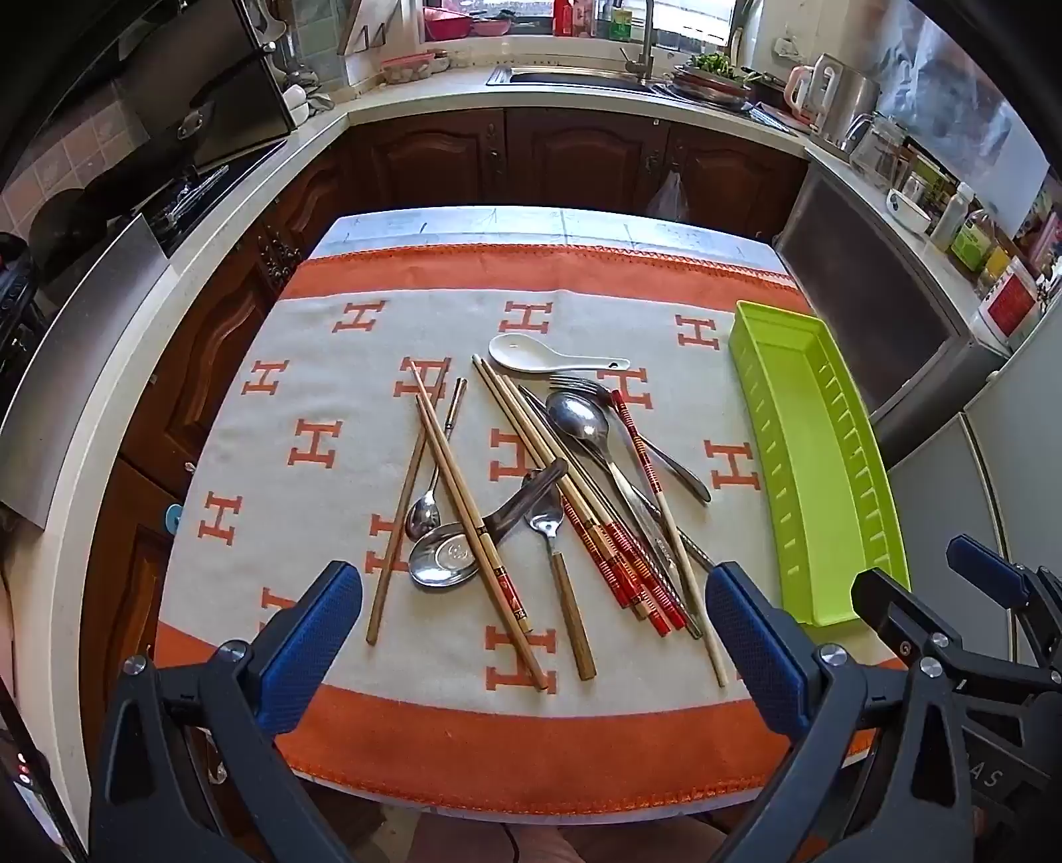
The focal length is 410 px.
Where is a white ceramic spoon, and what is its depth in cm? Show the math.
Pixel: (531, 356)
Opposite edges: (488, 349), (628, 369)
Size in pixels = √((628 - 488)² + (369 - 349)²) = 141 px
Real size ≈ 12.5 cm
Depth = focal length · real size / size in pixels = 410 · 12.5 / 141 = 36.3 cm
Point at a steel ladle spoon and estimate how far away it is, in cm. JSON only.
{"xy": [445, 561], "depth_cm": 26.5}
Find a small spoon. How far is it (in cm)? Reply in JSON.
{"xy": [548, 525], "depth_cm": 28.0}
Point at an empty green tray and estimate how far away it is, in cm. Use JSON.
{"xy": [817, 459], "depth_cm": 30.9}
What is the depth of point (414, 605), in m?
0.253
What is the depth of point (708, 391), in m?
0.343
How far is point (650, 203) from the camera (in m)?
0.837
